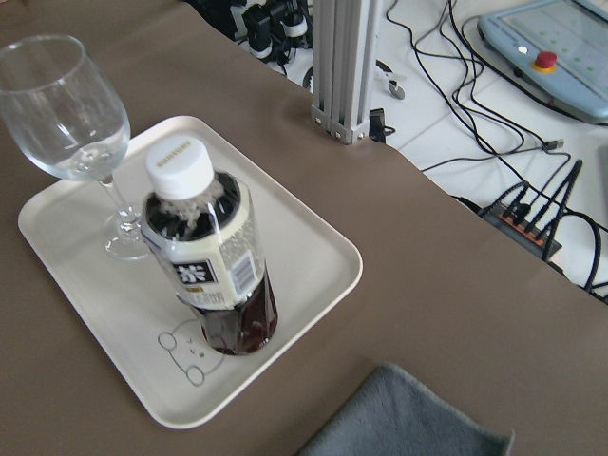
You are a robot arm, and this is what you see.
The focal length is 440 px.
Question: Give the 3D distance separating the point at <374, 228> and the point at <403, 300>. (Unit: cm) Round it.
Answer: 8 centimetres

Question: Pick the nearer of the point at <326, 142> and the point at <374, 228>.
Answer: The point at <374, 228>

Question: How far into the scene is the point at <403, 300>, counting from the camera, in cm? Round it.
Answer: 39 centimetres

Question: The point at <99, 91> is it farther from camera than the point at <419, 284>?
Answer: No

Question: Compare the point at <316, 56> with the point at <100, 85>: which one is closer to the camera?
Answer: The point at <100, 85>

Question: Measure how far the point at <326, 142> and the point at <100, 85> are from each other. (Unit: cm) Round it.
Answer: 26 centimetres

